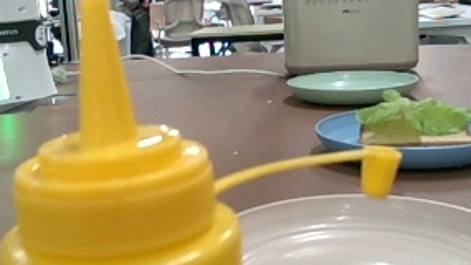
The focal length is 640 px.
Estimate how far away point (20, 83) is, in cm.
114.9
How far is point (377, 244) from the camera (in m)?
0.42
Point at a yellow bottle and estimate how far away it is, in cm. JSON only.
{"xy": [123, 254], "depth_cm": 10.7}
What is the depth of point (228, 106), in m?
0.98
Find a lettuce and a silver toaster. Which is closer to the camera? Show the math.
Lettuce: pixel (400, 120), depth: about 64.1 cm
Silver toaster: pixel (346, 25), depth: about 120.2 cm
Compare the depths: 64.1 < 120.2
Answer: lettuce
